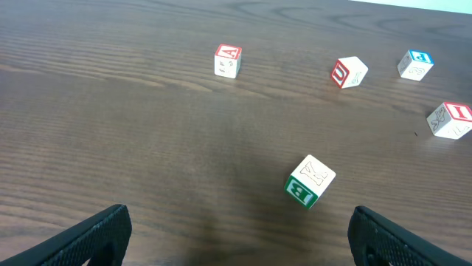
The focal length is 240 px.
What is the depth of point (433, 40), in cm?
44.4
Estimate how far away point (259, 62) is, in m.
0.354
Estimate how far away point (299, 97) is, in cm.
31.3
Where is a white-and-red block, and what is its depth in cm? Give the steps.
Location: (349, 71)
Edge pixels: (339, 86), (357, 57)
Apparent size = √((357 − 339)² + (86 − 57)²) = 34 px
Physical size ≈ 4.5 cm
Distance from the camera = focal length × physical size / apparent size = 240 × 4.5 / 34 = 31.8 cm
